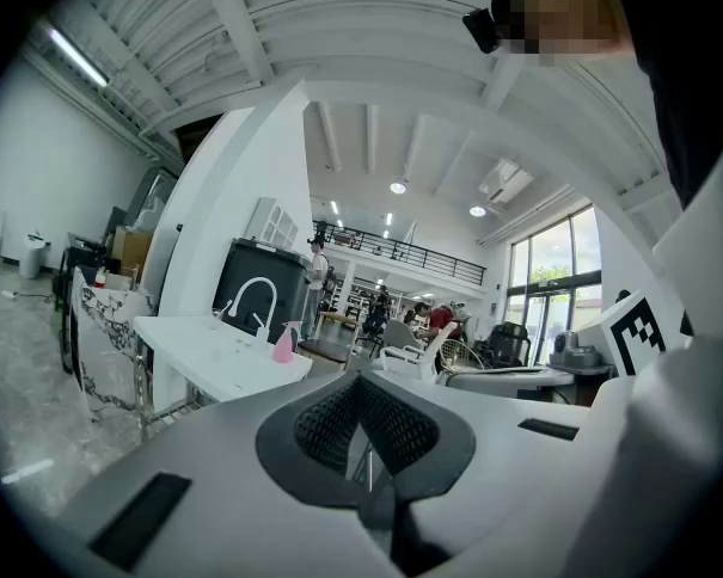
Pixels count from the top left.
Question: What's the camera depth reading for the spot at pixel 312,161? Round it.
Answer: ~6.0 m

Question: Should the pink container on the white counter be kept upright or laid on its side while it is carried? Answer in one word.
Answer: Upright

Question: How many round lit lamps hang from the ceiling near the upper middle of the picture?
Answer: Two round lamps

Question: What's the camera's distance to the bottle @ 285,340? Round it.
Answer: ~0.8 m

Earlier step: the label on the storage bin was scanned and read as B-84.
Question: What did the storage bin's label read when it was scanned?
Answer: The storage bin's label read B-84.

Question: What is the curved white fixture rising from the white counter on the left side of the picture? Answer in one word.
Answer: Faucet

